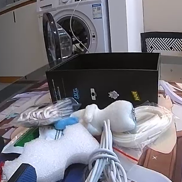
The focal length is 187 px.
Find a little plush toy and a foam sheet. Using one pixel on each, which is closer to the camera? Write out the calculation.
Little plush toy: at (114, 117), depth ≈ 21.1 cm
Foam sheet: at (56, 156), depth ≈ 15.4 cm
Compare the depths: 15.4 < 21.1
Closer: foam sheet
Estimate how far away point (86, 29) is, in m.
1.245
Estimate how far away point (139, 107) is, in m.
0.261
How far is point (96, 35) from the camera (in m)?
1.245
